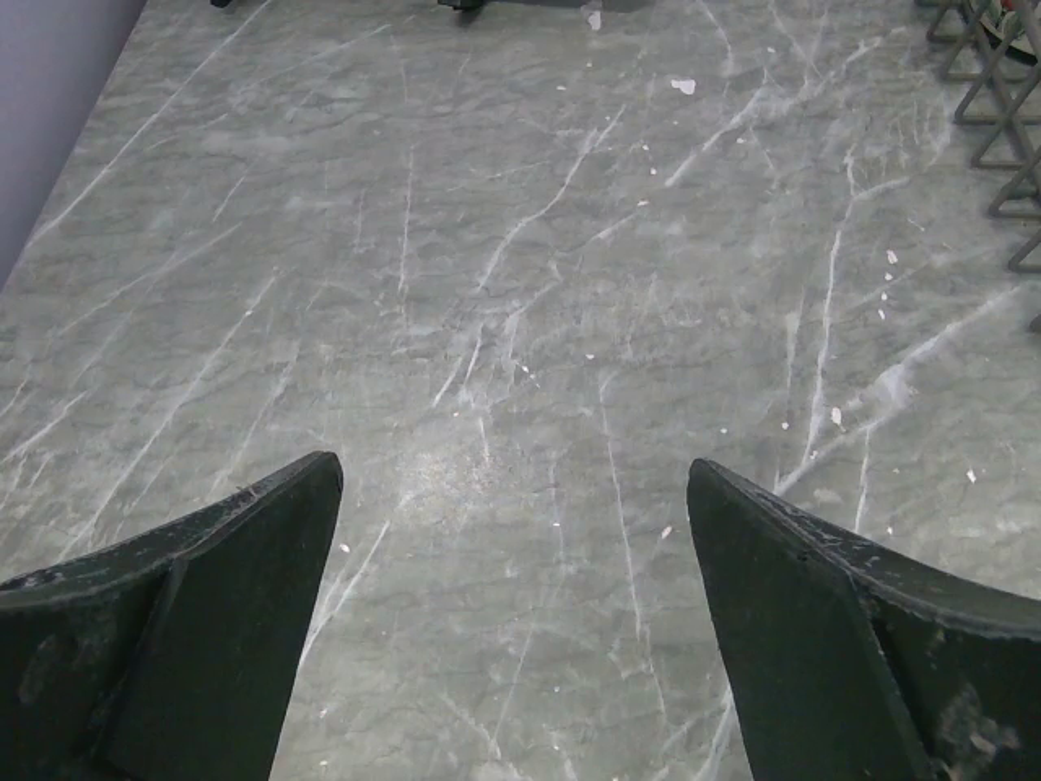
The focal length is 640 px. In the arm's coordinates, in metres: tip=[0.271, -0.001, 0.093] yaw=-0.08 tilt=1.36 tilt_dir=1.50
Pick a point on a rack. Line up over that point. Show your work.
Rack: at (996, 101)
Spot straight below the gripper: (538, 560)
Offset right in the picture ≈ 0.224 m
Offset up in the picture ≈ 0.215 m
Picture right, in the arm's axes = (cos(yaw), sin(yaw)) = (cos(-0.08), sin(-0.08)) = (0.997, -0.080)
Picture up, in the arm's axes = (-sin(yaw), cos(yaw)) = (0.080, 0.997)
Move = offset right · picture right + offset up · picture up = 0.224 · (0.997, -0.080) + 0.215 · (0.080, 0.997) = (0.241, 0.196) m
New position = tip + move = (0.271, -0.001) + (0.241, 0.196) = (0.512, 0.195) m
Length of the move = √(0.241² + 0.196²) = 0.311 m
Lined up before moving (within 0.02 m)? 0.311 ≥ 0.02, so no
